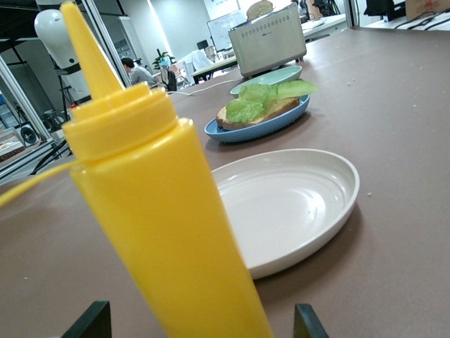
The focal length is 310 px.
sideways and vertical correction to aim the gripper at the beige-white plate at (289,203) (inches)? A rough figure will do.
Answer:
3 inches to the right and 1 inch up
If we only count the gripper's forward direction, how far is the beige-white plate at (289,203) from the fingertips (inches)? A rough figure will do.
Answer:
5 inches
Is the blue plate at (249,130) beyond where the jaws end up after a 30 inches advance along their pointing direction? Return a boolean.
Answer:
False
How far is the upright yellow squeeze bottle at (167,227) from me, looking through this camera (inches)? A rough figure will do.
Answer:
4 inches
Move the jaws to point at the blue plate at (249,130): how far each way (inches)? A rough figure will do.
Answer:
2 inches to the right and 5 inches up
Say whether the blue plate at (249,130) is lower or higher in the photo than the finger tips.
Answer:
Higher
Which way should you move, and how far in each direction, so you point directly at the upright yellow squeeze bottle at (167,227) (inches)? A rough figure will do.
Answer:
0 inches to the left and 2 inches up
